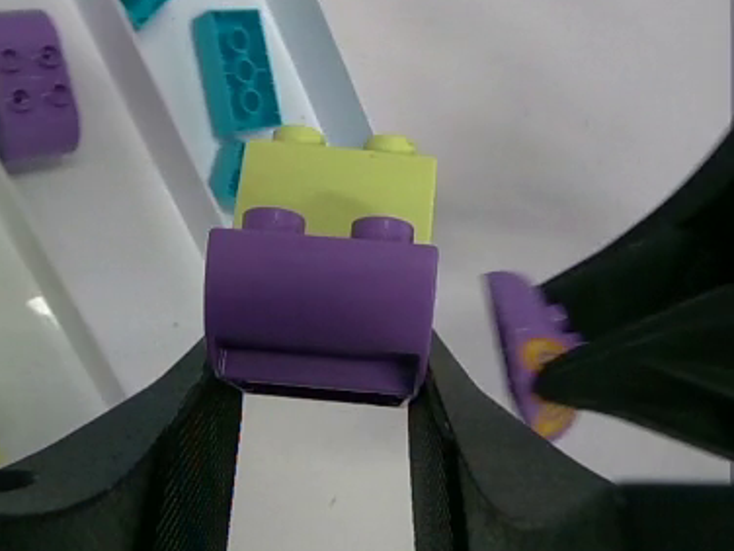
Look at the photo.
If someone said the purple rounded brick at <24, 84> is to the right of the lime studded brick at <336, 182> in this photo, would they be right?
no

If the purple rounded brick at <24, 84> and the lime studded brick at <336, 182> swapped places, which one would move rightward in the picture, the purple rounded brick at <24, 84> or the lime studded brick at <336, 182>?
the purple rounded brick

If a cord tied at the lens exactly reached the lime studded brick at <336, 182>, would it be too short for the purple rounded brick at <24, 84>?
yes

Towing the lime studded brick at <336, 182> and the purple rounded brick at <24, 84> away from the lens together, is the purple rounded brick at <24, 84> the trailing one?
no

